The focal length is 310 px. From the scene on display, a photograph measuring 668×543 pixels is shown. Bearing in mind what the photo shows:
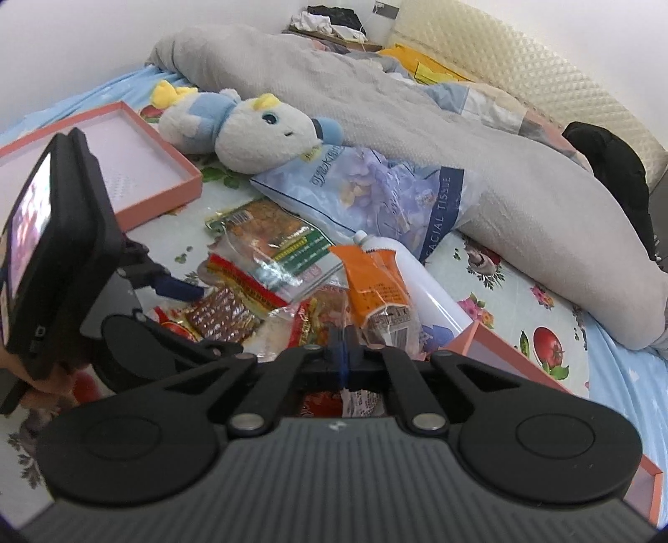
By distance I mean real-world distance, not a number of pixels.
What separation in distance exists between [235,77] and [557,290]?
2.264 ft

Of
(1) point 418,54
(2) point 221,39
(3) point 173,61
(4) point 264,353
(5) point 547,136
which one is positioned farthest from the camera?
(1) point 418,54

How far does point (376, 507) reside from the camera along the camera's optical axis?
1.38 inches

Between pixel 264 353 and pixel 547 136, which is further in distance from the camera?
pixel 547 136

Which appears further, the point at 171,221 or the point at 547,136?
the point at 547,136

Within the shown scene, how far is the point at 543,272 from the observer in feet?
1.40

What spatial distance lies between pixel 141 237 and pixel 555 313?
0.59 meters

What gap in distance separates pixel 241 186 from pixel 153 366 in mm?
299

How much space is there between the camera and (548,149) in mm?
602

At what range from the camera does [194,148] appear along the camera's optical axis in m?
0.37

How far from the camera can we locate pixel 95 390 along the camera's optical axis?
6.89 inches

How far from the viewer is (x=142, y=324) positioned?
0.15 metres

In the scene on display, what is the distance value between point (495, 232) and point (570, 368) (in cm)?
24.2

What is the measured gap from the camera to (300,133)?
36.5cm

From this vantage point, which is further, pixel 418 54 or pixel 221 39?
pixel 418 54

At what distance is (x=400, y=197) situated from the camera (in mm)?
345

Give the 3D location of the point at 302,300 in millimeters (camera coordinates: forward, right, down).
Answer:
(294, -34, 40)

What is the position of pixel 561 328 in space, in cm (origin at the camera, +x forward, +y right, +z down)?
(38.6, 34.9, 10.9)

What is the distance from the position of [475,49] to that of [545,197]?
134.2cm

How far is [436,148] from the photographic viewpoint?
0.46 metres

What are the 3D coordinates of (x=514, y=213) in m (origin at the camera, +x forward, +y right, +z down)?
(0.423, 0.273, -0.069)

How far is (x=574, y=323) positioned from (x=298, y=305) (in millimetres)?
454

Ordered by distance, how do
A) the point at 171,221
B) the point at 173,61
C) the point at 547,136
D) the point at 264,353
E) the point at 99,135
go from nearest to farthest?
1. the point at 264,353
2. the point at 171,221
3. the point at 99,135
4. the point at 173,61
5. the point at 547,136
